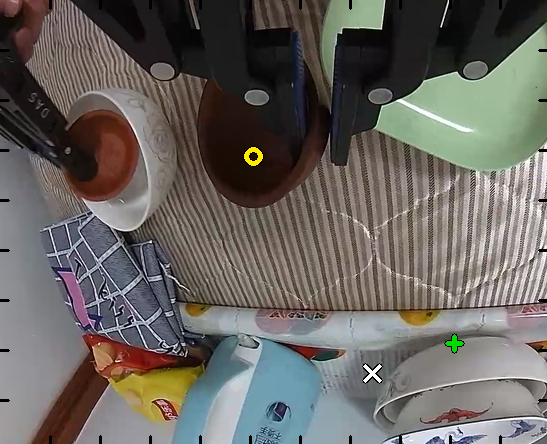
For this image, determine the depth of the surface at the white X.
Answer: ~33.1cm.
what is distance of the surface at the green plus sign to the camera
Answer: ~21.8cm.
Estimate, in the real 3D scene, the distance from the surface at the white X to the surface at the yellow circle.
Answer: ~31.9cm.
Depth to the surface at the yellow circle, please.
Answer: ~13.8cm.
